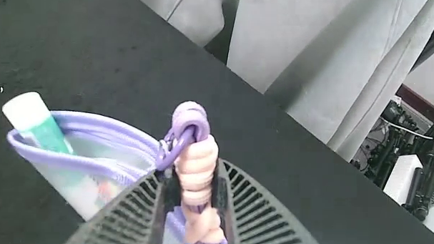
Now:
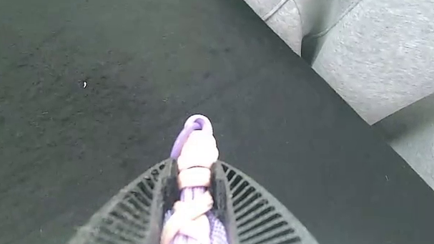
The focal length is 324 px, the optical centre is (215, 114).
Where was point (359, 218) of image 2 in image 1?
[259, 167]
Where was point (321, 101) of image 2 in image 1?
[220, 80]
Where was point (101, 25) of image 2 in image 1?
[11, 37]
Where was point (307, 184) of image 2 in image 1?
hidden
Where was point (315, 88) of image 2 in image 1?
[214, 70]
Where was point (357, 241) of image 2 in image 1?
hidden
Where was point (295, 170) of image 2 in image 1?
hidden
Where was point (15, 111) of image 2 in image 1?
out of view
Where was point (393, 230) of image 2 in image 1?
[287, 173]
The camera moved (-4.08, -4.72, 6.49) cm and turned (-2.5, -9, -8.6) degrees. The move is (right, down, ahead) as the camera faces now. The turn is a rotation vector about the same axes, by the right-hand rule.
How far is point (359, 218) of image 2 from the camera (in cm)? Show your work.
Same point in image 1: (259, 167)
Lens distortion: small
With the camera's turn undone = (259, 167) rotated by (2.5, 9, 8.6) degrees = (304, 164)
Shift in x = 304 − 359 = -55 px
Pixels from centre = 304 − 215 = 89 px
Depth = (focal length × move right − pixels from centre × move ahead) / shift = (324 × (-4.08) − 89 × 6.49) / (-55) = (-1321.92 − 577.61) / (-55) = -1899.53 / (-55) = 34.5 cm
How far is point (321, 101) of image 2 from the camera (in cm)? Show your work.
Same point in image 1: (220, 80)
Lens distortion: small
With the camera's turn undone = (220, 80) rotated by (2.5, 9, 8.6) degrees = (278, 70)
Shift in x = 278 − 321 = -43 px
Pixels from centre = 278 − 215 = 63 px
Depth = (focal length × move right − pixels from centre × move ahead) / shift = (324 × (-4.08) − 63 × 6.49) / (-43) = (-1321.92 − 408.87) / (-43) = -1730.79 / (-43) = 40.3 cm
